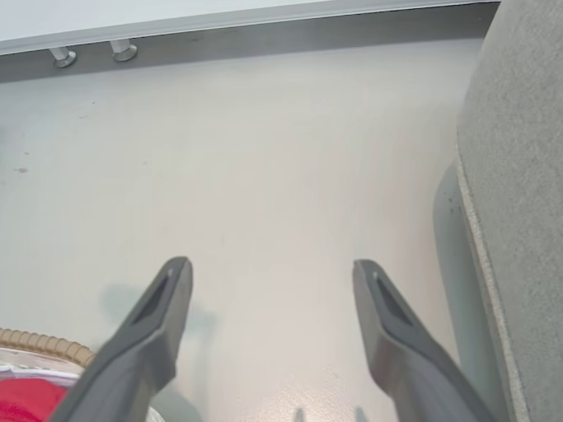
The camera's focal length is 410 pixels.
Question: From where this photo was taken, how far away is the surface at [161, 94] (m)?
Answer: 0.574 m.

Question: Okay, the surface at [560, 137] versus the surface at [188, 119]: which one's closer to the camera?
Answer: The surface at [560, 137].

Question: How far does the surface at [188, 119] sit from the surface at [560, 137] (m)?
Answer: 0.442 m.

Question: How far does the surface at [29, 403] lie from the point of view of this shot (m)?
Answer: 0.238 m.

Question: What's the camera depth reading for the surface at [197, 106] (m)?
Answer: 0.552 m.

Question: The surface at [300, 296] is how far from the camera (m)?
Answer: 0.389 m.

